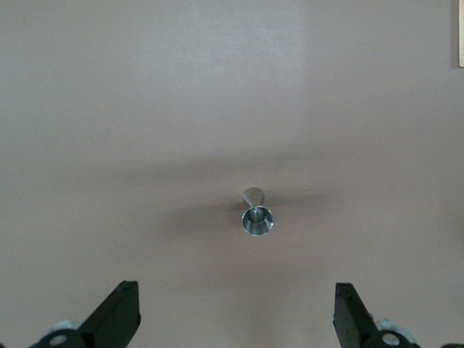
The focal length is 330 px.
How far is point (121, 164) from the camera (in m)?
0.58
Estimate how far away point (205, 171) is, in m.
0.59
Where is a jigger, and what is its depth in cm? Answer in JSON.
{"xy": [258, 222], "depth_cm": 51.7}
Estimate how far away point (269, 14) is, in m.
0.55
